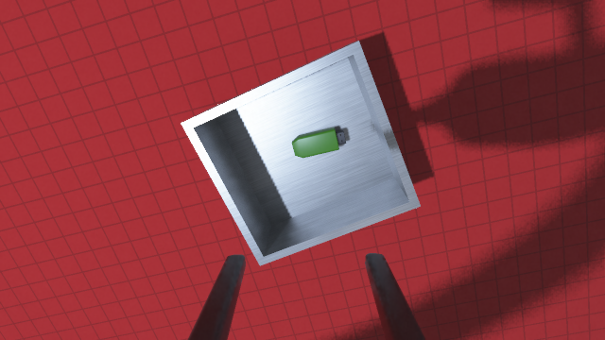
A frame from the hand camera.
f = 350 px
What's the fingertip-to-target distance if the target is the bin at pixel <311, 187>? 7.0 in
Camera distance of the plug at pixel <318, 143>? 11.2 in
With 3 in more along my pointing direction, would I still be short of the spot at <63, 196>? yes
